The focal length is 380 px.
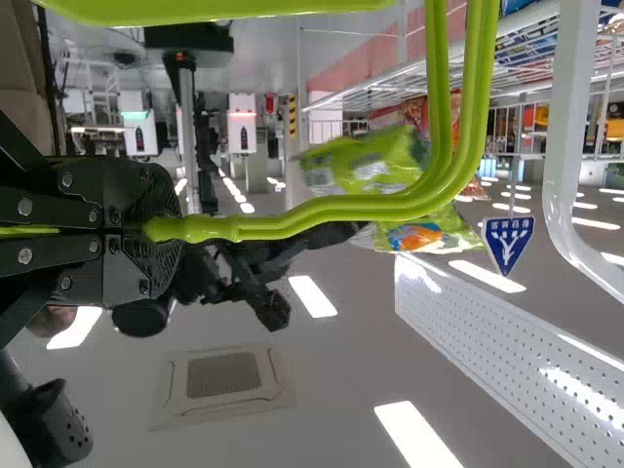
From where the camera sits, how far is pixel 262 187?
7691 millimetres

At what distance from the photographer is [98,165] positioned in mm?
150
